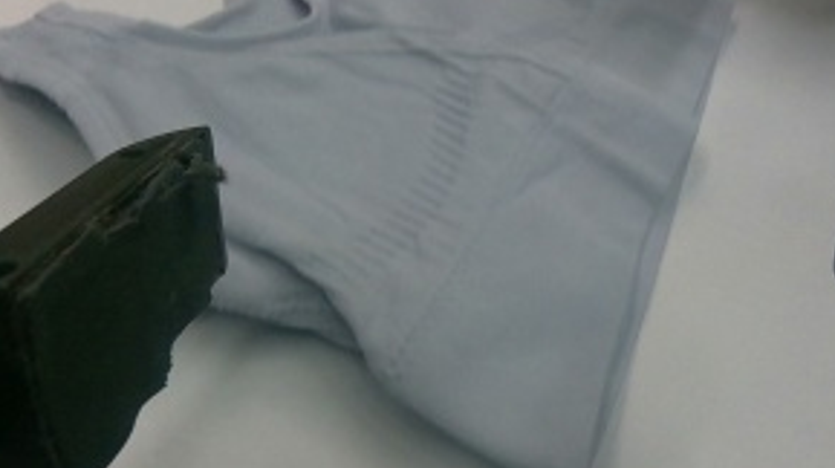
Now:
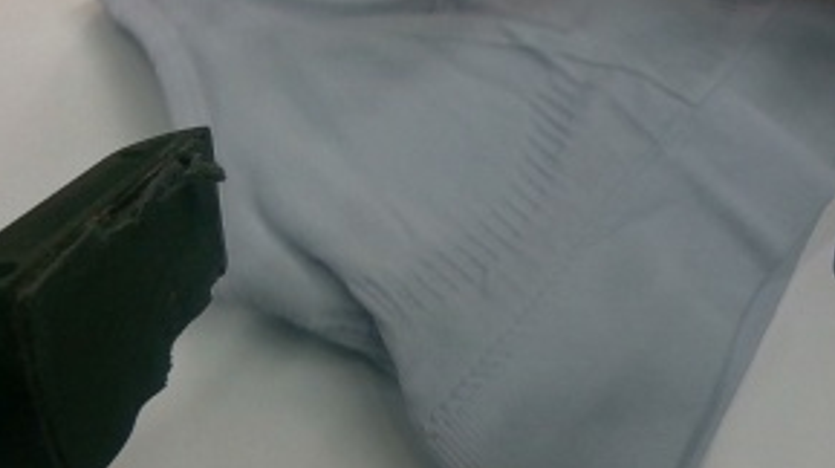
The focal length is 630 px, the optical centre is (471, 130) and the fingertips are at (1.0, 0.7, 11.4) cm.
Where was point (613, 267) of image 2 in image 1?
[526, 218]
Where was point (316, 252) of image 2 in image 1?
[259, 244]
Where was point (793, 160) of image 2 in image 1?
[658, 113]
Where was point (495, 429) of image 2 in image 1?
[450, 360]
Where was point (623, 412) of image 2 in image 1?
[555, 331]
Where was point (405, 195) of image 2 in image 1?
[333, 187]
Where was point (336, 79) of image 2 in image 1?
[251, 99]
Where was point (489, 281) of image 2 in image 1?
[422, 245]
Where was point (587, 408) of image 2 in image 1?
[525, 332]
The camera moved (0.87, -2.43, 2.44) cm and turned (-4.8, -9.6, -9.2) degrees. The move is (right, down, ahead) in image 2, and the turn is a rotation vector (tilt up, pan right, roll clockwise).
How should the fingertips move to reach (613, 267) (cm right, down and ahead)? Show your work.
Same point in image 1: (526, 218)
Lens distortion: small
Corrected for the turn = (526, 218) rotated by (4.8, 9.6, 9.2) degrees = (623, 183)
Parallax in y = 183 - 267 = -84 px
Pixels from centre = 183 - 130 = 53 px
Depth = (focal length * move down - pixels from centre * move ahead) / parallax = (630 * (-2.43) - 53 * 2.44) / (-84) = (-1530.9 - 129.32) / (-84) = -1660.22 / (-84) = 19.8 cm
Right of the camera = (x - centre x) * depth / focal length = (613 - 471) * 19.8 / 630 = 4.5 cm
Down from the camera = (y - centre y) * depth / focal length = (267 - 130) * 19.8 / 630 = 4.3 cm
Offset = (right, down, depth) - fingertips = (4.5, 4.3, 19.8) - (1.0, 0.7, 11.4) = (3.5, 3.6, 8.4) cm
Between the fingers? no
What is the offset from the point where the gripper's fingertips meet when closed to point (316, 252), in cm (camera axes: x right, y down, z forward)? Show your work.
Same point in image 1: (259, 244)
Lens distortion: small
Corrected for the turn = (259, 244) rotated by (4.8, 9.6, 9.2) degrees = (362, 161)
Parallax in y = 161 - 252 = -91 px
Pixels from centre = 161 - 130 = 31 px
Depth = (focal length * move down - pixels from centre * move ahead) / parallax = (630 * (-2.43) - 31 * 2.44) / (-91) = (-1530.9 - 75.64) / (-91) = -1606.54 / (-91) = 17.7 cm
Right of the camera = (x - centre x) * depth / focal length = (316 - 471) * 17.7 / 630 = -4.4 cm
Down from the camera = (y - centre y) * depth / focal length = (252 - 130) * 17.7 / 630 = 3.4 cm
Offset = (right, down, depth) - fingertips = (-4.4, 3.4, 17.7) - (1.0, 0.7, 11.4) = (-5.4, 2.7, 6.3) cm
Between the fingers? no
